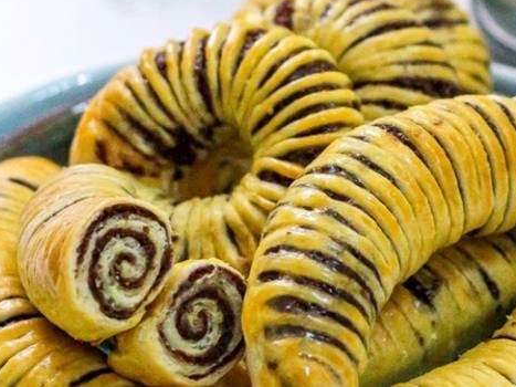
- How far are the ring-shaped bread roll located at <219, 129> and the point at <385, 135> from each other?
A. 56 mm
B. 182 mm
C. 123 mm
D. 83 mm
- D.
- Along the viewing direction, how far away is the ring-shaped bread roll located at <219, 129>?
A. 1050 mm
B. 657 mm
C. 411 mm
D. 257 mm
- B.
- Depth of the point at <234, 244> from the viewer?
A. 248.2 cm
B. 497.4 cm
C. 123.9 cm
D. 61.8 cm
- D.
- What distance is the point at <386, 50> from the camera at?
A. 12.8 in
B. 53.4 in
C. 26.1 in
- C.
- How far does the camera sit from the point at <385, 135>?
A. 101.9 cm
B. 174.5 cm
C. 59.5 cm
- C.
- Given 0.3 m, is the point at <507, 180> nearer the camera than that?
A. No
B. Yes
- A.
